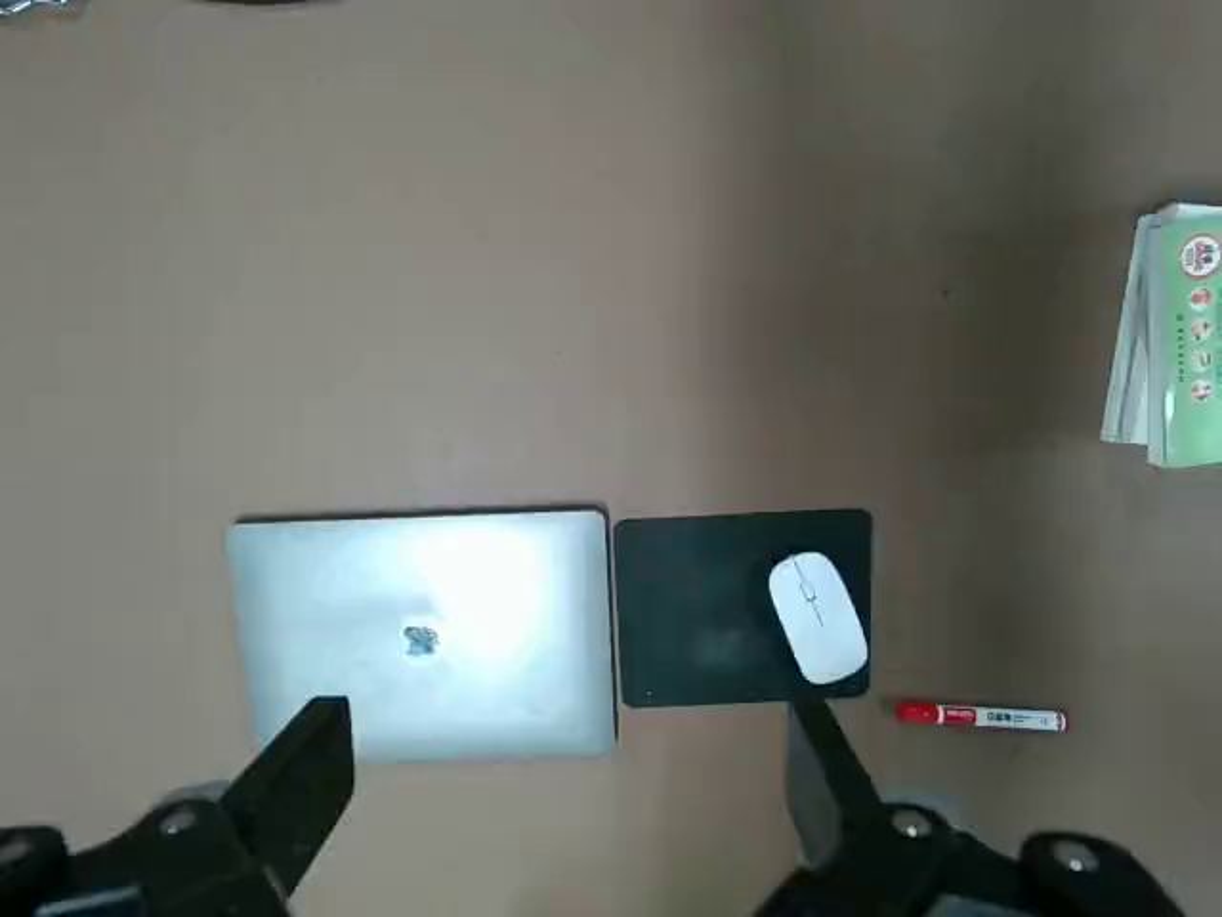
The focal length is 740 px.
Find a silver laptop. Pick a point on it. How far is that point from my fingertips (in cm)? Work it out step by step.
Where the fingertips would meet: pixel (575, 709), depth ≈ 15.6 cm
Silver laptop: pixel (461, 629), depth ≈ 60.4 cm
Forward = object depth − fingertip depth = 60.4 − 15.6 = 44.8 cm
Right of the fingertips ≈ -11.7 cm
Down from the fingertips ≈ 8.0 cm
Total distance = √(forward² + right² + down²) = √(44.8² + (-11.7)² + 8.0²) = 47.0 cm
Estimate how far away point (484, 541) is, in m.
0.592
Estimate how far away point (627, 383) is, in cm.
57.8
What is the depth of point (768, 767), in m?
0.635
